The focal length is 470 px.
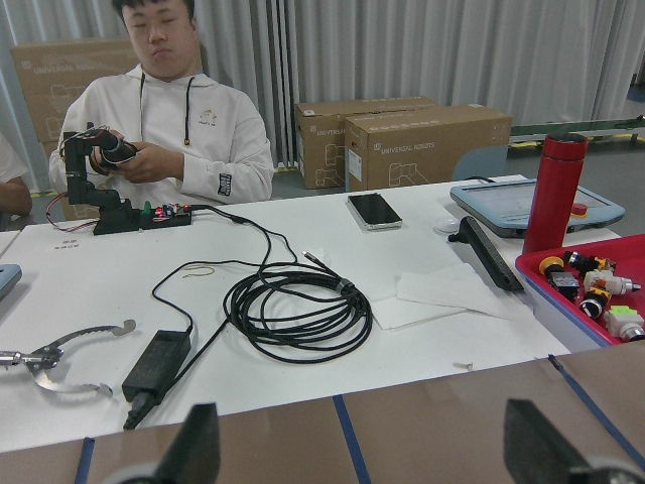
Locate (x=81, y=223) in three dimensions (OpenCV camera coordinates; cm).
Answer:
(-53.0, -4.1, 101.9)

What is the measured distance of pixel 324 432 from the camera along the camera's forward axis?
1.449ft

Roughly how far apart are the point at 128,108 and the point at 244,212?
498 mm

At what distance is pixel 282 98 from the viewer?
3164mm

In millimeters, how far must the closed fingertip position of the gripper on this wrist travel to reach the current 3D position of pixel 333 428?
310

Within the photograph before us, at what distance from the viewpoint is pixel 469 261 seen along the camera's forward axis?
84.4cm

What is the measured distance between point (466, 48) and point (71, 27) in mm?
2544

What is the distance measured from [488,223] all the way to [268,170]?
0.698m

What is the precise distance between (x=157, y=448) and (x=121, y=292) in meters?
0.417

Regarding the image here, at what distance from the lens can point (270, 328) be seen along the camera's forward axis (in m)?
0.688

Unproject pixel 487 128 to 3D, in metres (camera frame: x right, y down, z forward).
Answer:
(0.944, -0.658, 2.721)

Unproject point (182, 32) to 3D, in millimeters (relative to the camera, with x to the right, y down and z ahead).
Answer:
(-363, -537, 1201)

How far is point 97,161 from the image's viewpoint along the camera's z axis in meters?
1.033

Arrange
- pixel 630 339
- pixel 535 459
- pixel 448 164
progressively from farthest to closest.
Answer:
1. pixel 448 164
2. pixel 630 339
3. pixel 535 459

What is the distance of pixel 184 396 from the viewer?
58.3 cm

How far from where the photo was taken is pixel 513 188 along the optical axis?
105.5 cm

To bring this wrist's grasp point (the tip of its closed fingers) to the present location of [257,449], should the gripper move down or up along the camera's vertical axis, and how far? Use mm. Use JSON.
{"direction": "down", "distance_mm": 131}

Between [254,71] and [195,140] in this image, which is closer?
[195,140]

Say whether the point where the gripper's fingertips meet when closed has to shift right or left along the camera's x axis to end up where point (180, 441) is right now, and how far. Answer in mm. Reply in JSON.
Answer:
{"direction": "left", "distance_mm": 49}

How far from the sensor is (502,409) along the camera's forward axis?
459 millimetres

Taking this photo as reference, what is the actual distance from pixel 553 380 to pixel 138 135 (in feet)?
3.750

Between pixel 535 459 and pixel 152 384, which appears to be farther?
pixel 152 384

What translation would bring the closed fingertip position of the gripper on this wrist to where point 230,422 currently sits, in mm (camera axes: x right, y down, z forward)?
(-103, 117, 293)

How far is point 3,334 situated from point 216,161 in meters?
0.701

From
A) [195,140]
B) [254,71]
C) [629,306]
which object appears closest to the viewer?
[629,306]

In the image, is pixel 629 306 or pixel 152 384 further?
pixel 629 306

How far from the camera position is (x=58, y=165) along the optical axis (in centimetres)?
121.1
